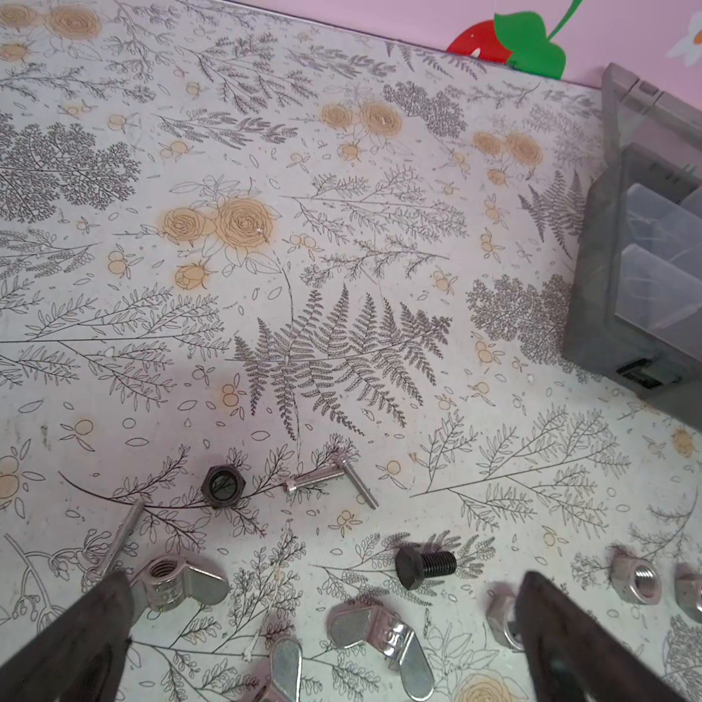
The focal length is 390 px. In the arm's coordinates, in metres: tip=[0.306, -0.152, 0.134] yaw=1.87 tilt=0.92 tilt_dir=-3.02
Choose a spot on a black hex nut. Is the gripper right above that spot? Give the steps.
Black hex nut: pixel (223, 487)
Going straight down, the gripper lands at: (278, 570)
Offset right in the image ≈ -0.032 m
Offset up in the image ≈ 0.038 m
Image right, in the arm's axes = (cos(yaw), sin(yaw)) = (cos(1.87), sin(1.87)) = (-0.295, 0.956)
Image up, in the arm's axes = (-sin(yaw), cos(yaw)) = (-0.956, -0.295)
Move = offset right × image right + offset up × image up = -0.032 × (-0.295, 0.956) + 0.038 × (-0.956, -0.295) = (-0.027, -0.042) m
New position = tip + move = (0.306, -0.152) + (-0.027, -0.042) = (0.279, -0.194) m
Distance to move = √((-0.027)² + (-0.042)²) = 0.050 m
Lined up (within 0.02 m)? 0.050 ≥ 0.02, so no
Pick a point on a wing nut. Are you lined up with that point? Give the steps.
Wing nut: pixel (380, 632)
Going straight down, the gripper lands at: (278, 570)
Offset right in the image ≈ 0.050 m
Offset up in the image ≈ -0.027 m
Image right, in the arm's axes = (cos(yaw), sin(yaw)) = (cos(1.87), sin(1.87)) = (-0.295, 0.956)
Image up, in the arm's axes = (-sin(yaw), cos(yaw)) = (-0.956, -0.295)
Move = offset right × image right + offset up × image up = 0.050 × (-0.295, 0.956) + (-0.027) × (-0.956, -0.295) = (0.011, 0.056) m
New position = tip + move = (0.306, -0.152) + (0.011, 0.056) = (0.317, -0.096) m
Distance to move = √(0.011² + 0.056²) = 0.057 m
Lined up (within 0.02 m)? 0.057 ≥ 0.02, so no
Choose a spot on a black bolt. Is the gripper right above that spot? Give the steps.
Black bolt: pixel (425, 563)
Going straight down, the gripper lands at: (278, 570)
Offset right in the image ≈ 0.077 m
Offset up in the image ≈ 0.001 m
Image right, in the arm's axes = (cos(yaw), sin(yaw)) = (cos(1.87), sin(1.87)) = (-0.295, 0.956)
Image up, in the arm's axes = (-sin(yaw), cos(yaw)) = (-0.956, -0.295)
Move = offset right × image right + offset up × image up = 0.077 × (-0.295, 0.956) + 0.001 × (-0.956, -0.295) = (-0.024, 0.073) m
New position = tip + move = (0.306, -0.152) + (-0.024, 0.073) = (0.282, -0.079) m
Distance to move = √((-0.024)² + 0.073²) = 0.077 m
Lined up (within 0.02 m)? 0.077 ≥ 0.02, so no
